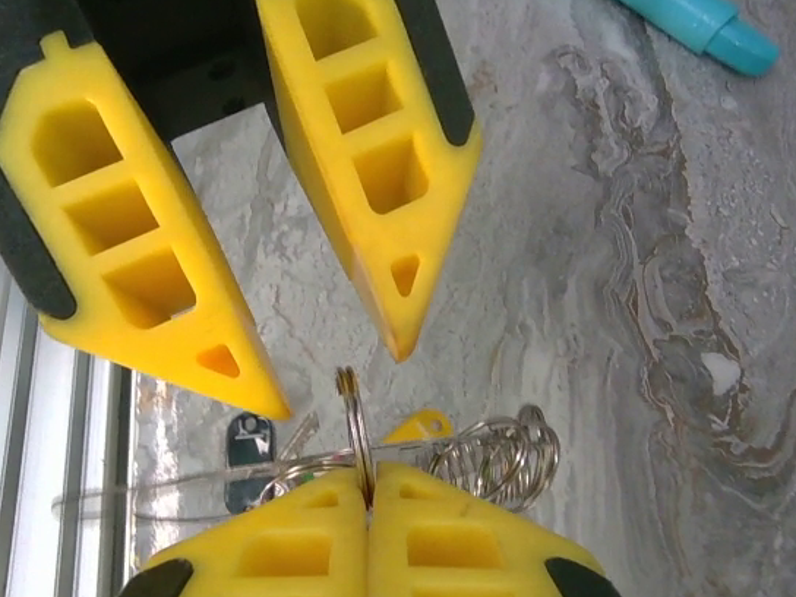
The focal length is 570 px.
What depth does the camera see the dark key at pixel (248, 441) at? 270mm
I need to line up with the dark key at pixel (248, 441). How far sideways? left by 54mm
